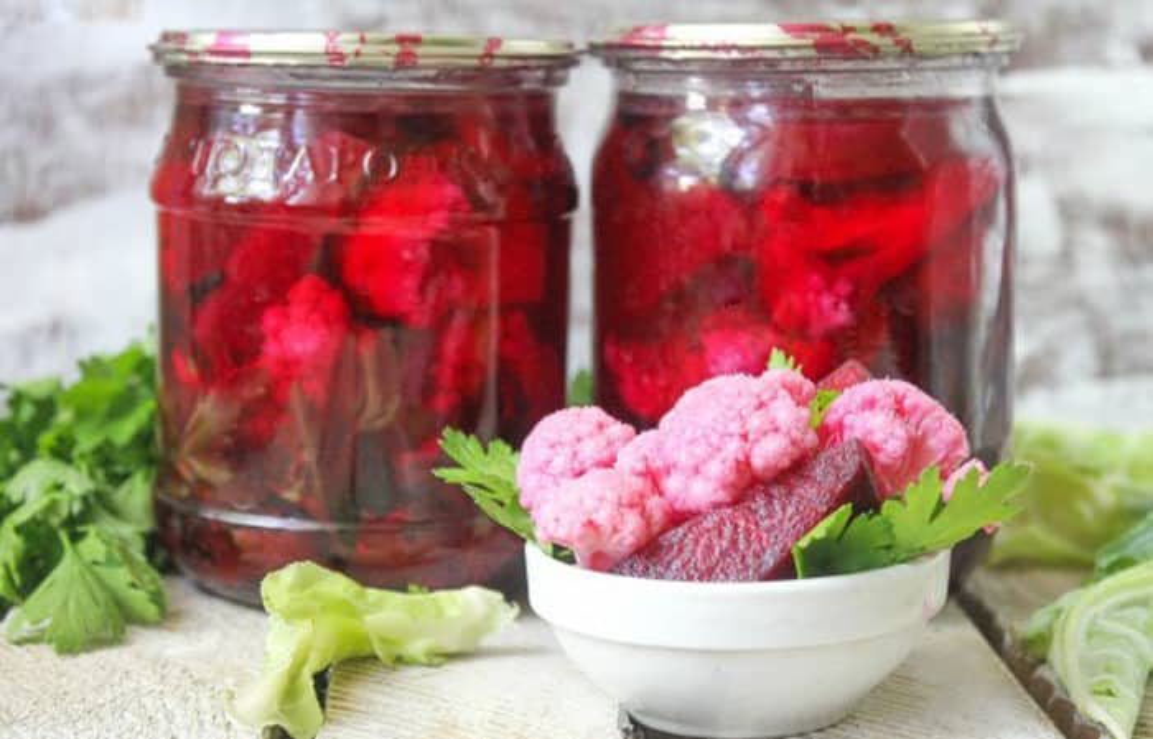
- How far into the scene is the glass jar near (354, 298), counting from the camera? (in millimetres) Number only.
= 575
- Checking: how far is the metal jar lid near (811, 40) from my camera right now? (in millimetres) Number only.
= 564
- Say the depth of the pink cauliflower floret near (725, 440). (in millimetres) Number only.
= 507
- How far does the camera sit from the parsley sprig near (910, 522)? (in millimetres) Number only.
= 502
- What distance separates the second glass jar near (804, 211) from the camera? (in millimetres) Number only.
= 572
